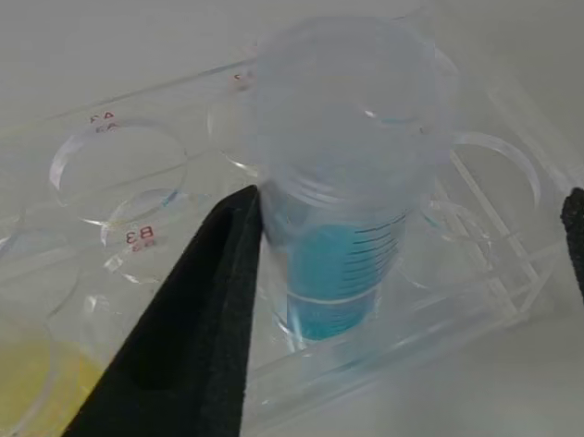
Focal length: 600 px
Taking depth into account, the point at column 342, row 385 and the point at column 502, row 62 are 16cm apart.
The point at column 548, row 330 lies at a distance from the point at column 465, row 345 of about 3cm.
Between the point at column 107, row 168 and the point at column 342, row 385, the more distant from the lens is the point at column 107, row 168.
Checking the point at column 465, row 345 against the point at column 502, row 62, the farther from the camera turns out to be the point at column 502, row 62.
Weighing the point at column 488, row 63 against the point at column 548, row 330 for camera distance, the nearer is the point at column 548, row 330.
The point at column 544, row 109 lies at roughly 25cm from the camera.
